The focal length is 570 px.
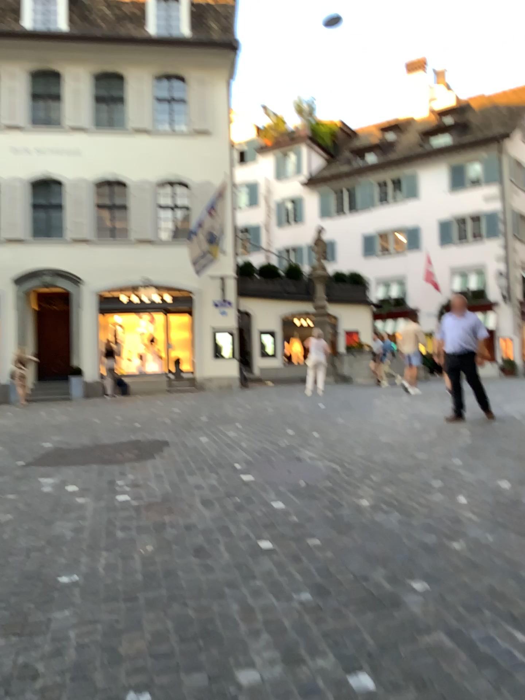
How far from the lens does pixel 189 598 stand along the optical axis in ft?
9.64

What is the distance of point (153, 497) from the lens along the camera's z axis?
4.77 metres

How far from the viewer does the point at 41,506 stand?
4.62 m

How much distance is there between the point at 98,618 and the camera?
274cm

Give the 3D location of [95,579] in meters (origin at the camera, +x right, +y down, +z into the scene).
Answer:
(-0.92, 1.31, 3.18)

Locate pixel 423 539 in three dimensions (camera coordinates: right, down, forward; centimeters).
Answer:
(107, 130, 379)

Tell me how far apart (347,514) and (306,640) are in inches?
70.7

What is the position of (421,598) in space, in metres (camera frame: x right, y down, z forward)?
(0.82, 1.32, 2.96)

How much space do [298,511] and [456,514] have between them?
1.17m

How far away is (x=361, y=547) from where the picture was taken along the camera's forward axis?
3.66 meters

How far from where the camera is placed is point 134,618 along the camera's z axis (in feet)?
8.99

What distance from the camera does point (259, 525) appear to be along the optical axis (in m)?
4.08

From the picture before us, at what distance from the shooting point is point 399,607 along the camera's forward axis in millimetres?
2873

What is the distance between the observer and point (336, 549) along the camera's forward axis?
3619 mm
